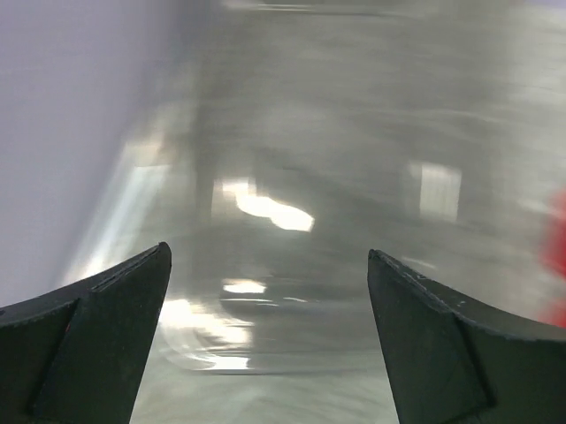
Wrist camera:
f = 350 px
Work out how far the point at (408, 324) is from the camera's viewpoint. In millimeters, please.
102 mm
Tell me the distance between the camera and the point at (92, 28). In millimeters, please.
364 mm
Along the viewing direction, how far away is the point at (478, 330) (millimeters)?
66 mm
How far off is the point at (96, 215) from whoever took this picture (millimeters)?
356 mm
the depth at the point at (136, 198) (millimeters)?
359 mm
